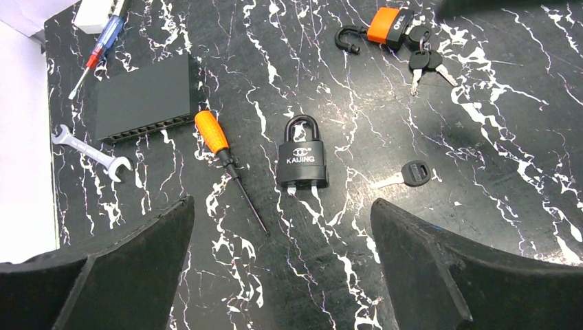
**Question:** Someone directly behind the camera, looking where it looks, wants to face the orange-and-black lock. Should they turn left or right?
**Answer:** right

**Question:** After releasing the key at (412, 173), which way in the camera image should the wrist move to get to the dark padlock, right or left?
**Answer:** left

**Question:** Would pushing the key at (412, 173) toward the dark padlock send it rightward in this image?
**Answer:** no

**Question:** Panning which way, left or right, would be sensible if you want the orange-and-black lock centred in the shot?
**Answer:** right

